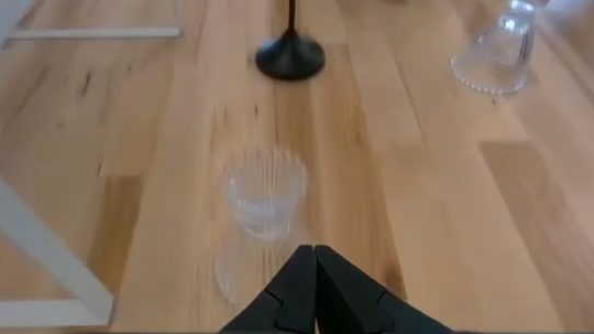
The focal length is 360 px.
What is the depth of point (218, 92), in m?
0.340
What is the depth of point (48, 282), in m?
0.228
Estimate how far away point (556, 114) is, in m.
0.326
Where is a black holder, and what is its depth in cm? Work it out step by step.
Location: (288, 60)
Endpoints: (280, 37), (323, 64)
Size in the image = sqrt((323 - 280)**2 + (64 - 37)**2) = 51 px
True size ~ 5.0 cm
Depth = focal length * true size / size in the image = 360 * 5.0 / 51 = 35.3 cm
